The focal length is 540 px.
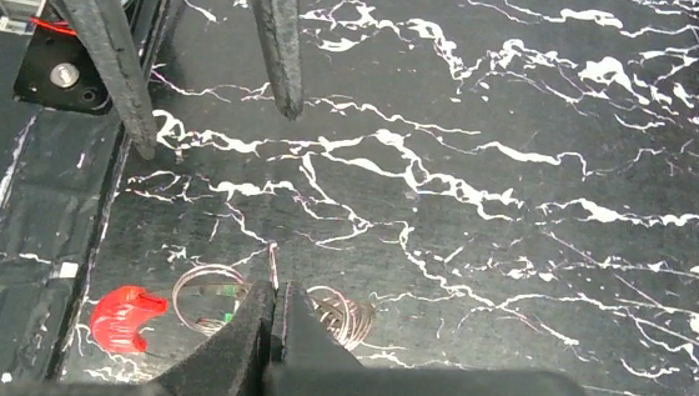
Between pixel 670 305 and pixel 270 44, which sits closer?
pixel 270 44

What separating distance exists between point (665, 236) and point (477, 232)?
0.14 metres

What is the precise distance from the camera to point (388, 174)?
0.40m

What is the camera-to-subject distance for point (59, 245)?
1.123 feet

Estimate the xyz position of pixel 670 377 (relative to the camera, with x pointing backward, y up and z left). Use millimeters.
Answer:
(-370, -120, -213)

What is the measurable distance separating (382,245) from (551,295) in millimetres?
120

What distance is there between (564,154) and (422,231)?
0.429ft

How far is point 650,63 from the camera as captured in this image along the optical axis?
468mm

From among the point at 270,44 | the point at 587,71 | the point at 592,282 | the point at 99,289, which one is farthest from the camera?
the point at 587,71

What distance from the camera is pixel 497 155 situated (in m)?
0.41

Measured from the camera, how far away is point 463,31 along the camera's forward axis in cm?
45.3

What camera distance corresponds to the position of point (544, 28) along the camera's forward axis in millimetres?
466

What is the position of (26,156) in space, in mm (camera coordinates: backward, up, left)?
(-363, 29, 226)

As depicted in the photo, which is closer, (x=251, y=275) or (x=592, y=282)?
(x=251, y=275)

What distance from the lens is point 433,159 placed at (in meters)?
0.41

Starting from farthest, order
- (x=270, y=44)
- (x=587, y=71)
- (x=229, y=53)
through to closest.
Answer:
(x=587, y=71) > (x=229, y=53) > (x=270, y=44)

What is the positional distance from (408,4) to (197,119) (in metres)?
0.20

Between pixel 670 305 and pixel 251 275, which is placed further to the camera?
pixel 670 305

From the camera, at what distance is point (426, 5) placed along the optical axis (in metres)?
0.46

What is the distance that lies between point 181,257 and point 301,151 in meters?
0.11

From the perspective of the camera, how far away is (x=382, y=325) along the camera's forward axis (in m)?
0.35

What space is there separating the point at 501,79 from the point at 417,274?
17.6cm

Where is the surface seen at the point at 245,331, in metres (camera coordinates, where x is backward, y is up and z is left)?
(-0.100, -0.025, 0.020)
